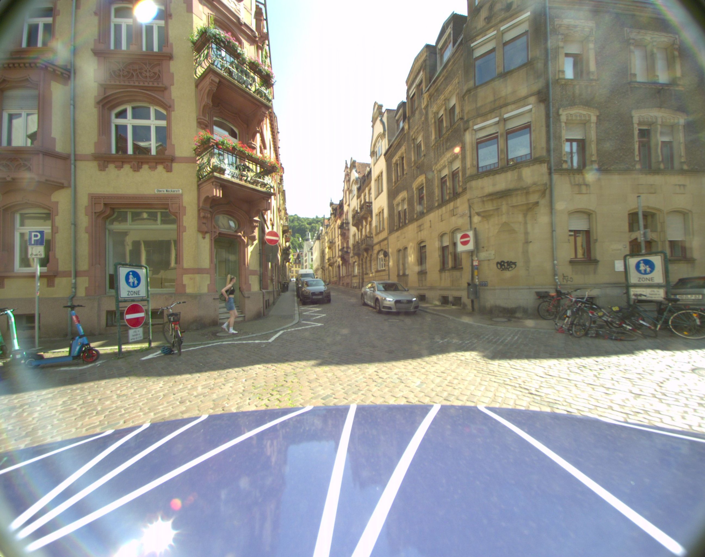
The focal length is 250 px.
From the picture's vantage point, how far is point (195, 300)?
7962 mm

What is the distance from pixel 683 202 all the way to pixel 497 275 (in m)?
7.83

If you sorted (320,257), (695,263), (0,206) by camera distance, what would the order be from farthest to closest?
(320,257), (695,263), (0,206)

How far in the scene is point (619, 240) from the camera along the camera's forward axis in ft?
30.6

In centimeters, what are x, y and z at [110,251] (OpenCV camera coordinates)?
(-837, -104, 852)

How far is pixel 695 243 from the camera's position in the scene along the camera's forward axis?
9583 mm

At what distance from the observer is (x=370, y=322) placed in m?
9.61

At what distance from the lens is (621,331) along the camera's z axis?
6059 mm

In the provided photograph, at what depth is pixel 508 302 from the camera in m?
9.17

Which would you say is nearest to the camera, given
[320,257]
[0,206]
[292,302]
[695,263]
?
[0,206]

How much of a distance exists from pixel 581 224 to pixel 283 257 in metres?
26.7

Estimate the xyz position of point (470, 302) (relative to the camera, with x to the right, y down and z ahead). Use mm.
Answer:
(4759, 845, 10058)

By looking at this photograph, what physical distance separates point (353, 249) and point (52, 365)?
25737 mm

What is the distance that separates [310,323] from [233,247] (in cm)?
427

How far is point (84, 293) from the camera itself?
7.76 meters

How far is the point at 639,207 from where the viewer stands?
9.44 meters

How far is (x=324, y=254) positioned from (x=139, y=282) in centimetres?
5482

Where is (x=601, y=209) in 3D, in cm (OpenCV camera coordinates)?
(927, -269, 927)

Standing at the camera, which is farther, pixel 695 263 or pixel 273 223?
pixel 273 223

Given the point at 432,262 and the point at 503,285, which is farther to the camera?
the point at 432,262

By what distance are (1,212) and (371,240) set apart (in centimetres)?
2230

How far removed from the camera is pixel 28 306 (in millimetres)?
7559

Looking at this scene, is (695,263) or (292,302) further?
(292,302)
